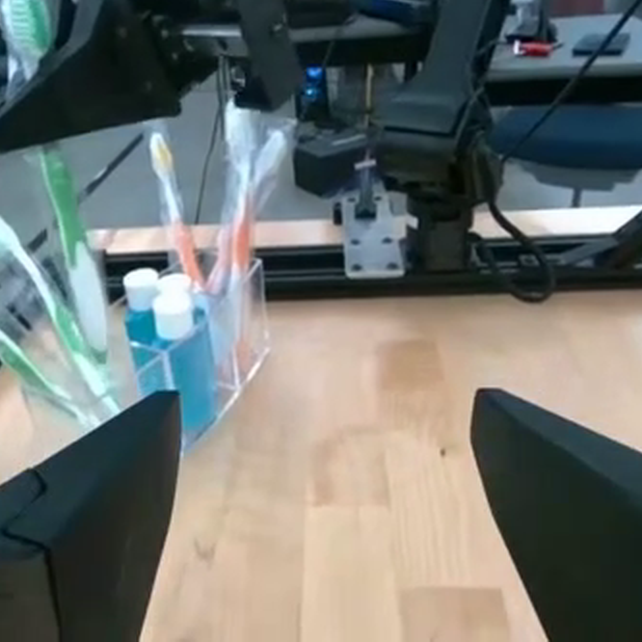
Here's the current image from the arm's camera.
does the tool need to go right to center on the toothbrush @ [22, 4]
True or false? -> False
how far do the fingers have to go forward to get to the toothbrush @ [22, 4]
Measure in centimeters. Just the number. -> 17.8
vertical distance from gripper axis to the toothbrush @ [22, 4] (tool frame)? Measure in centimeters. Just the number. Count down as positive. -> -8.3
